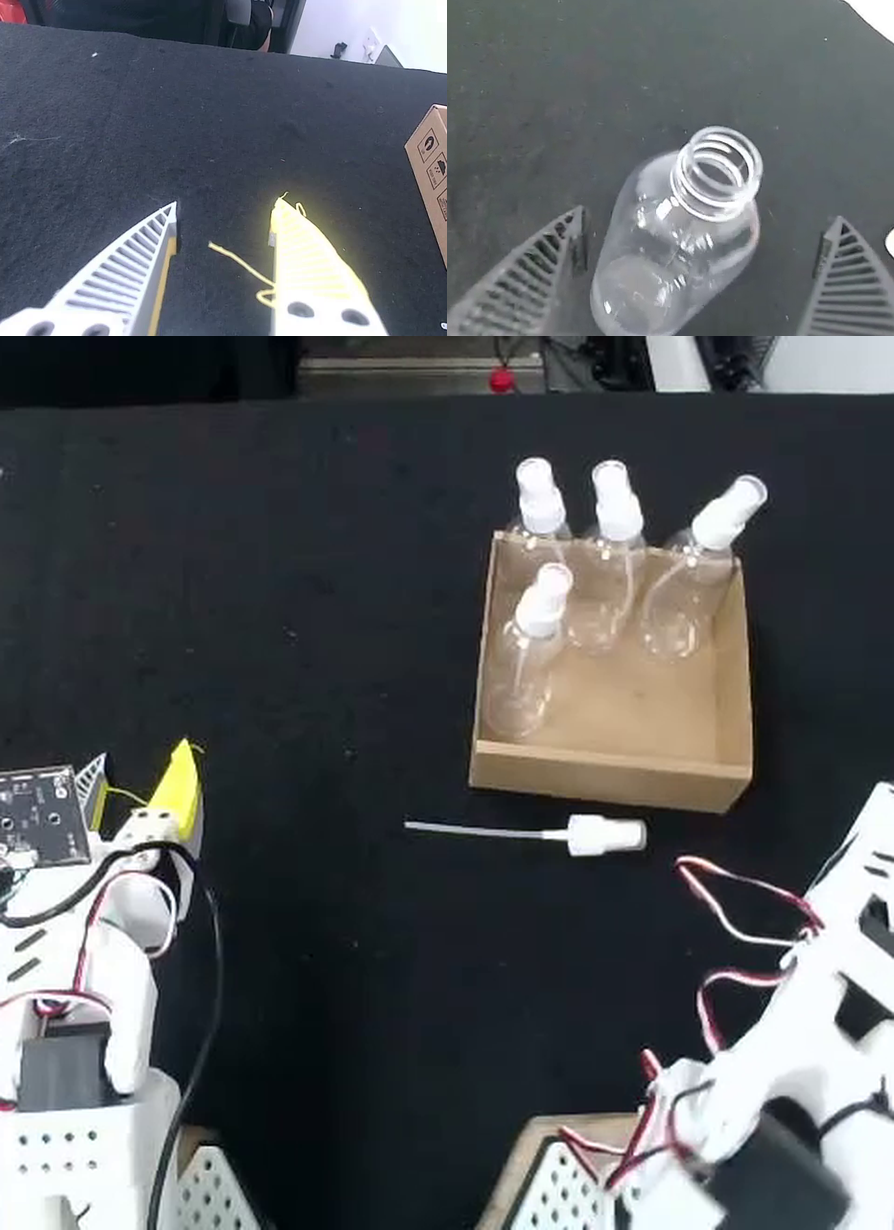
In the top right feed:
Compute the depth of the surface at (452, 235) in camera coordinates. 18.4 cm
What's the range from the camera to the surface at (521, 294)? 9.8 cm
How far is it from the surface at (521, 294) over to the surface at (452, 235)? 10.5 cm
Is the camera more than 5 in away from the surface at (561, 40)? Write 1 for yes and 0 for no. 1
